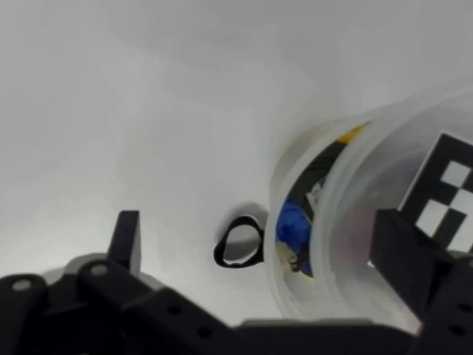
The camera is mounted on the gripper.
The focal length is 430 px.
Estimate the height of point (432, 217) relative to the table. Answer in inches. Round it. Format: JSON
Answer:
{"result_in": 3}
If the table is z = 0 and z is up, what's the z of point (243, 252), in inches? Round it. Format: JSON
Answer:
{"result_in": 0}
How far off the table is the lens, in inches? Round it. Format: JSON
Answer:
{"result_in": 9}
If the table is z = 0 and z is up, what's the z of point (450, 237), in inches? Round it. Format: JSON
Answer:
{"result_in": 3}
